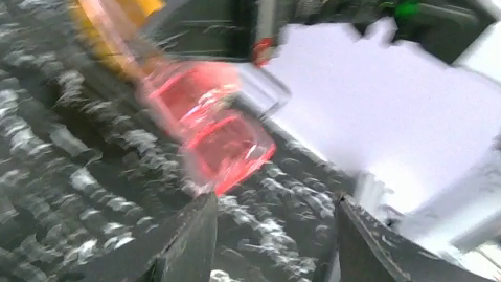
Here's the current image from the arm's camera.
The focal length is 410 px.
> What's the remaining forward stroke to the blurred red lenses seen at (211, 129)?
Around 3.4 inches.
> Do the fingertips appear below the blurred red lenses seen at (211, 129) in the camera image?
Yes.
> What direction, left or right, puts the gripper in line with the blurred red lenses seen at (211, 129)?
Left.
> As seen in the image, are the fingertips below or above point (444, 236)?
Above.
